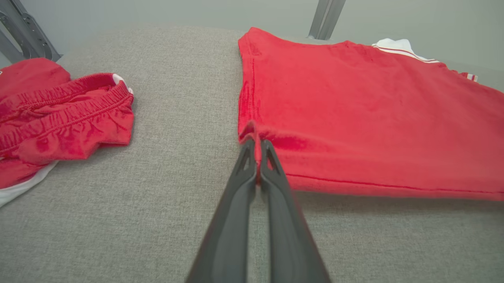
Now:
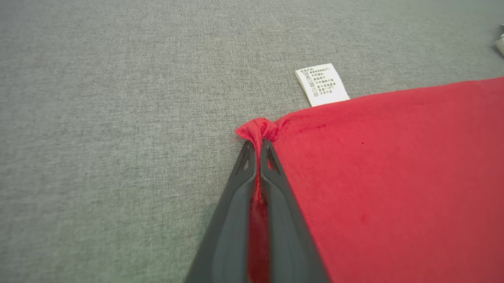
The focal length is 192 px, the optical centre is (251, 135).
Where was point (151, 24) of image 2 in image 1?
[212, 42]
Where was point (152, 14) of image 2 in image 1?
[213, 39]
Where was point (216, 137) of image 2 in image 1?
[232, 73]
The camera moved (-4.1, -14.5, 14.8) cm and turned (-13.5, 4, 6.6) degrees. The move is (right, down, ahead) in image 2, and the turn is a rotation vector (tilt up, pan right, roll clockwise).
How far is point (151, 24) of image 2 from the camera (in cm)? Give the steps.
Match in image 1: (212, 42)
Lens distortion: small
Without the rotation = (212, 42) rotated by (13.5, -4, -6.6) degrees = (175, -18)
Shift in y = -18 − 24 = -42 px
Pixels from centre = -18 − 135 = -153 px
Depth = (focal length × move down − pixels from centre × move ahead) ÷ shift = (192 × (-14.5) − (-153) × 14.8) ÷ (-42) = (-2784 − (-2264.4)) ÷ (-42) = -519.6 ÷ (-42) = 12.4 cm
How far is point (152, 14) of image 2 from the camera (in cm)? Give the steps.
Match in image 1: (213, 39)
Lens distortion: small
Without the rotation = (213, 39) rotated by (13.5, -4, -6.6) degrees = (175, -22)
Shift in y = -22 − 14 = -36 px
Pixels from centre = -22 − 135 = -157 px
Depth = (focal length × move down − pixels from centre × move ahead) ÷ shift = (192 × (-14.5) − (-157) × 14.8) ÷ (-36) = (-2784 − (-2323.6)) ÷ (-36) = -460.4 ÷ (-36) = 12.8 cm
